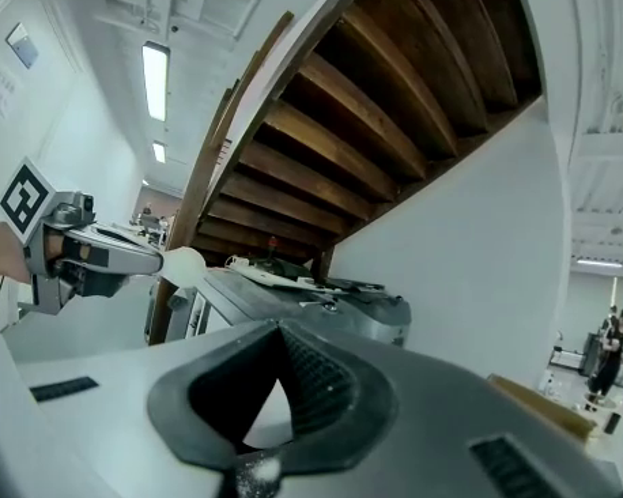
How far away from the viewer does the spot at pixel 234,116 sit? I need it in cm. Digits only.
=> 119.2
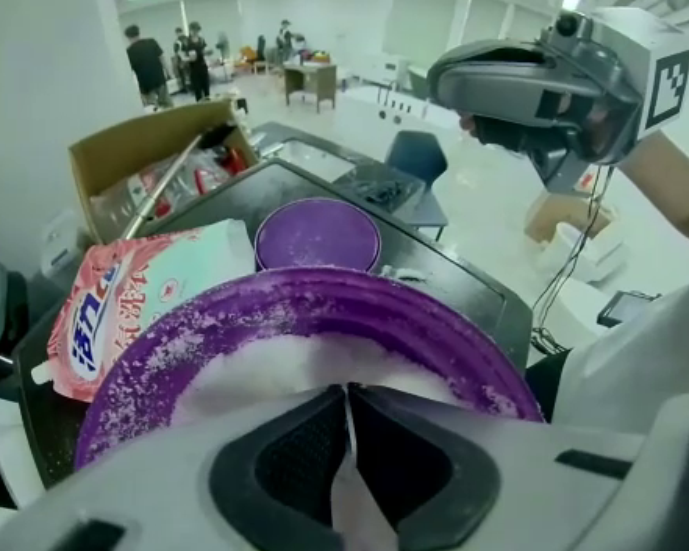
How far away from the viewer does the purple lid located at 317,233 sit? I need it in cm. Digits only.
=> 32.4
